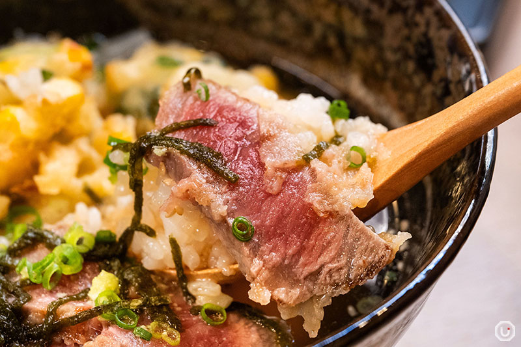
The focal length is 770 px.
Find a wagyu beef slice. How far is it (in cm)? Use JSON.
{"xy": [274, 213], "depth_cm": 14.4}
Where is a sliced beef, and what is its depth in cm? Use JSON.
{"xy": [126, 337], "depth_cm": 14.6}
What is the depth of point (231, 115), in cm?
15.5
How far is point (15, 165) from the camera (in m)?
0.193
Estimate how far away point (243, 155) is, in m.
0.149
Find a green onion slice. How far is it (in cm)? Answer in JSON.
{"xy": [68, 259], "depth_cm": 16.2}
